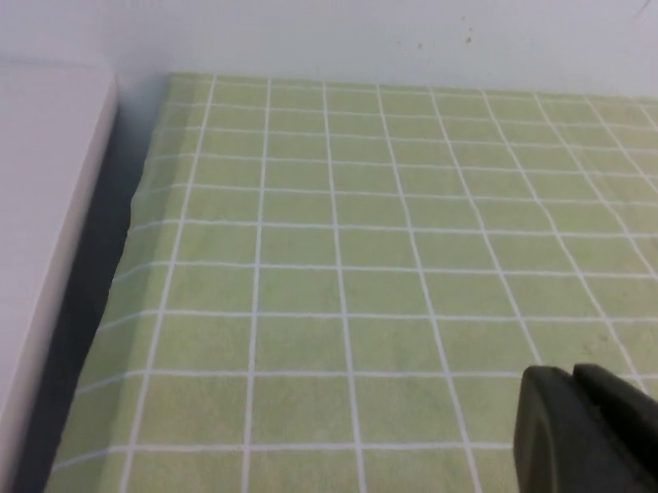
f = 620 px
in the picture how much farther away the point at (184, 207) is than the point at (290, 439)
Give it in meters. 0.134 meters
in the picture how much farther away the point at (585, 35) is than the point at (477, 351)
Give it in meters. 0.242 meters
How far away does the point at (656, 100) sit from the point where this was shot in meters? 0.626 meters
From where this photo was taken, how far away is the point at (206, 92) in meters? 0.565 meters
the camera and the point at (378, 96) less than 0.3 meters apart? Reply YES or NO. NO
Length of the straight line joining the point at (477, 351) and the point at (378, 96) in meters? 0.320 meters
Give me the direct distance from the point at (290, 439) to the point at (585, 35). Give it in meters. 0.490 meters
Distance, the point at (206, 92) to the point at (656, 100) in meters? 0.444 meters
